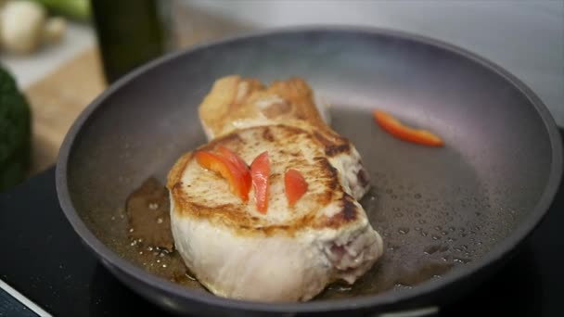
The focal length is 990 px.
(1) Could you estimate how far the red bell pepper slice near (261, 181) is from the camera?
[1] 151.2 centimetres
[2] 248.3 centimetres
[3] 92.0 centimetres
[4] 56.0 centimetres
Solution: 4
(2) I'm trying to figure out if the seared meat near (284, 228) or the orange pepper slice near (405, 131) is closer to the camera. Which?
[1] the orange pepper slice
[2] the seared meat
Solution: 2
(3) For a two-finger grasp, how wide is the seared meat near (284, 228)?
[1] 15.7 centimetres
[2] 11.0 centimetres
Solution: 2
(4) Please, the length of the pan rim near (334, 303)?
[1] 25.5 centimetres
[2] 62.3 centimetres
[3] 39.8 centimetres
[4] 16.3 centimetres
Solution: 1
